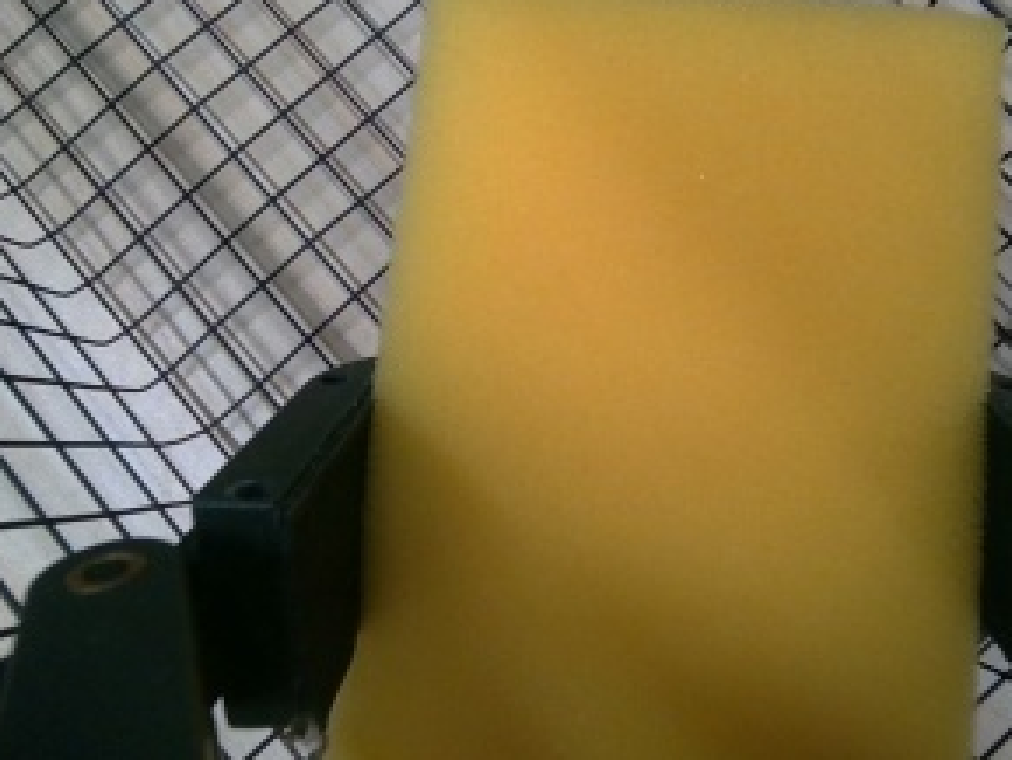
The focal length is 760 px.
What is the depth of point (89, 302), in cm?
15.4
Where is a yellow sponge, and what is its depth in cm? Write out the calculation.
Pixel: (684, 401)
Opposite edges: (381, 369), (982, 395)
Span in the image = √((982 - 381)² + (395 - 369)²) = 602 px
Physical span ≈ 6.6 cm
Distance from the camera = focal length · physical span / span in the image = 760 · 6.6 / 602 = 8.3 cm
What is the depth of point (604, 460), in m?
0.081
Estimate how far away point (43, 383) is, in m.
0.145
